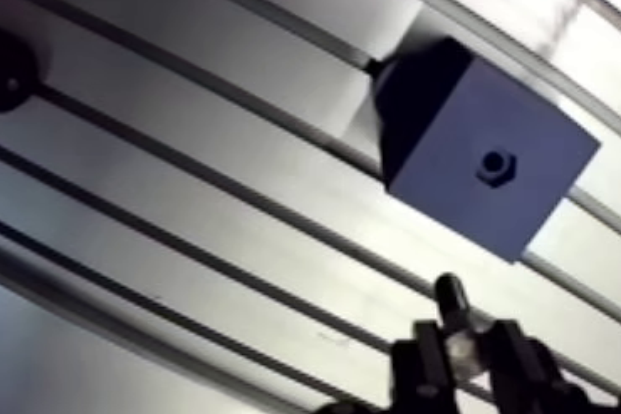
Give your best guess for how wide the blue block is. -> ~7.6cm
